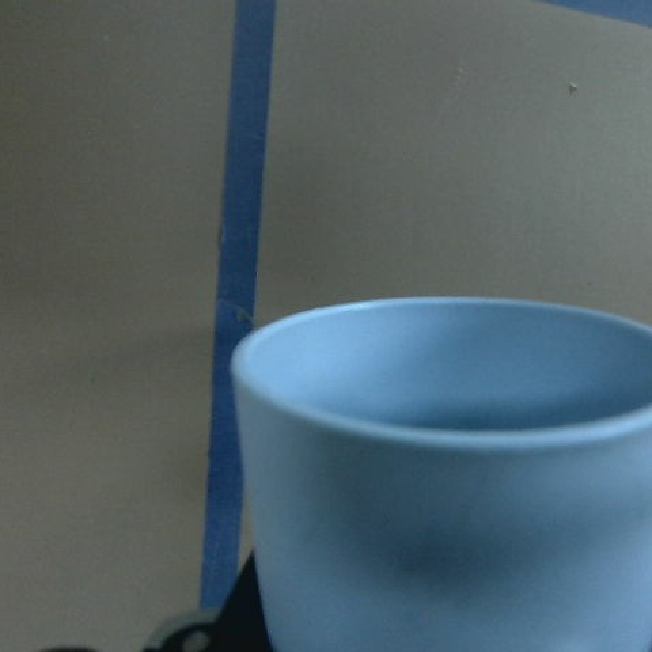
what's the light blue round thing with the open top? a cup
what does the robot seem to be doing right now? maybe picking up or moving a cup
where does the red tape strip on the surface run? the tape-like strip is blue, not red, and it runs up and down the left part of the view.
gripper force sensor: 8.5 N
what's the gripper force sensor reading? the gripper force sensor reads 8.5 N.
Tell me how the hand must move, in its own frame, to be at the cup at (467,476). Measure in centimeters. right 0.0, up 4.0 and back 5.6
